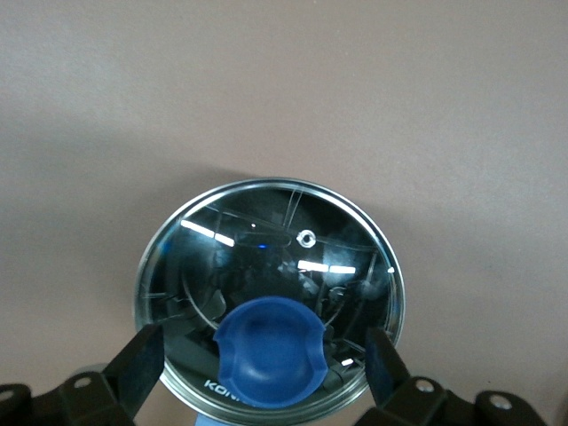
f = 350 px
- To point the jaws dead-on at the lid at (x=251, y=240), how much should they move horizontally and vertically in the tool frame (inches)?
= 0.6 left and 1.5 up
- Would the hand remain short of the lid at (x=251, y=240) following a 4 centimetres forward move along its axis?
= yes
